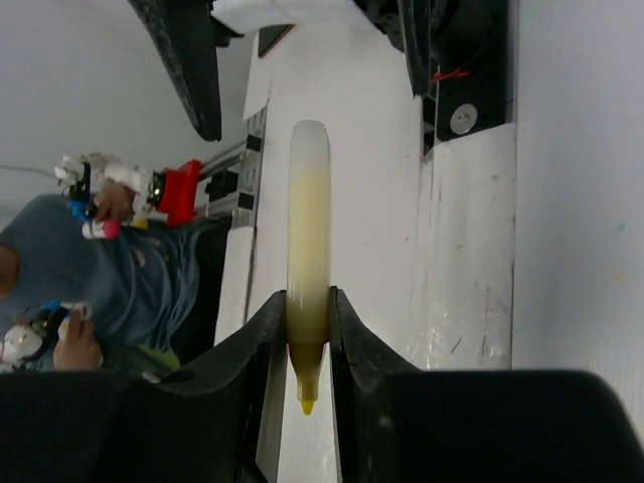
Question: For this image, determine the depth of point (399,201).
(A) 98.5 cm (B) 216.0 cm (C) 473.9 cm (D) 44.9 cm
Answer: D

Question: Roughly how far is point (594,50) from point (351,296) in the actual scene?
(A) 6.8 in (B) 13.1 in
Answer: B

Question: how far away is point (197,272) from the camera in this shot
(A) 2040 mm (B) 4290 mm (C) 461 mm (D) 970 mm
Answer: D

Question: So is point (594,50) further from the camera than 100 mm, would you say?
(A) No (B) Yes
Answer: B

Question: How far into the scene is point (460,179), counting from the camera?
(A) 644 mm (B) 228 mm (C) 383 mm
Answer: C

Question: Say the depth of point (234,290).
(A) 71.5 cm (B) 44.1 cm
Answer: A

